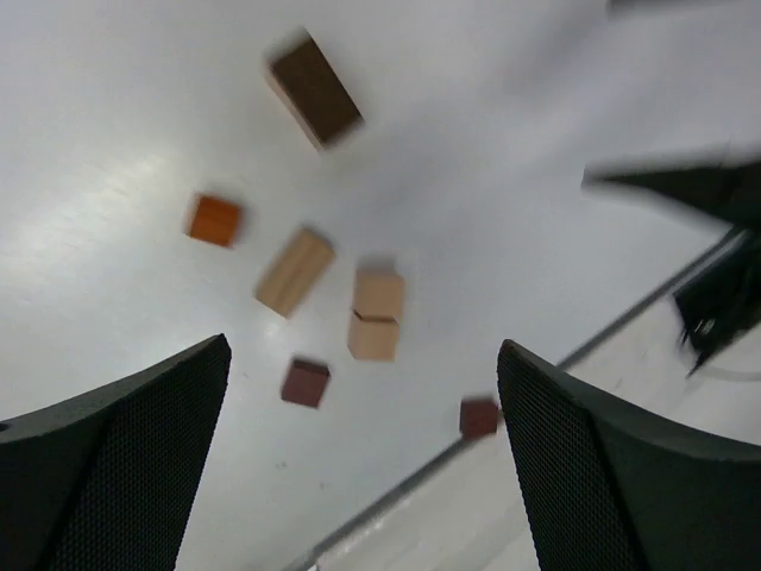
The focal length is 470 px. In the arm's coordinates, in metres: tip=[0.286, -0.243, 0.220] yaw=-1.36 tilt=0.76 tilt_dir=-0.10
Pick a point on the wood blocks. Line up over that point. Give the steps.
Wood blocks: pixel (378, 315)
Spot straight below the gripper: (296, 269)
Gap right in the image ≈ 0.058 m
Gap up in the image ≈ -0.034 m
Image right, in the arm's axes = (cos(yaw), sin(yaw)) = (cos(-1.36), sin(-1.36)) = (0.209, -0.978)
Image up, in the arm's axes = (-sin(yaw), cos(yaw)) = (0.978, 0.209)
Move = gap right × image right + gap up × image up = 0.058 × (0.209, -0.978) + (-0.034) × (0.978, 0.209) = (-0.021, -0.064) m
Goal = tip + move = (0.286, -0.243) + (-0.021, -0.064) = (0.265, -0.307) m
Distance to move = √((-0.021)² + (-0.064)²) = 0.067 m
Already lined up (within 0.02 m)? 0.067 ≥ 0.02, so no
